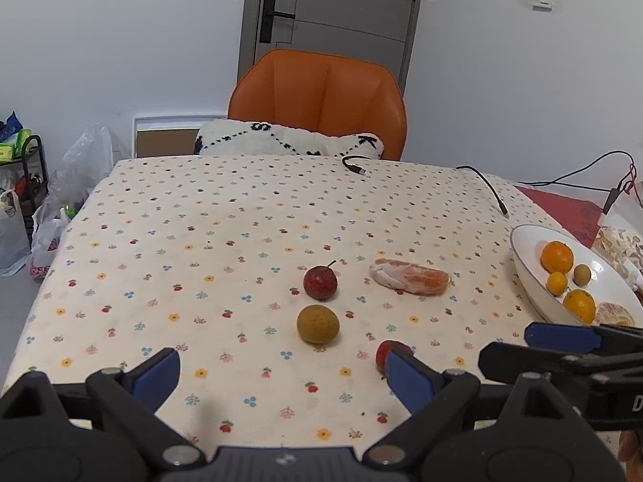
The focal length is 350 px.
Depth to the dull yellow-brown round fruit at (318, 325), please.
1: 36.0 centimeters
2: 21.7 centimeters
2
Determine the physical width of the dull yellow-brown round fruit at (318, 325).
2.7 centimeters
